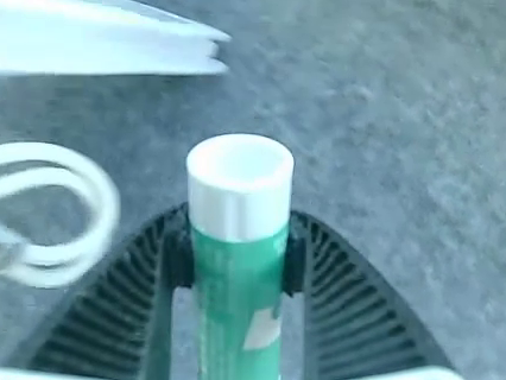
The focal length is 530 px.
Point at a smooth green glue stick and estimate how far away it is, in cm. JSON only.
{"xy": [242, 204], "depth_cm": 10.4}
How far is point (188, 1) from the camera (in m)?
0.295
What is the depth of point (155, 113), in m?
0.273
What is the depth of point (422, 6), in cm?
28.6
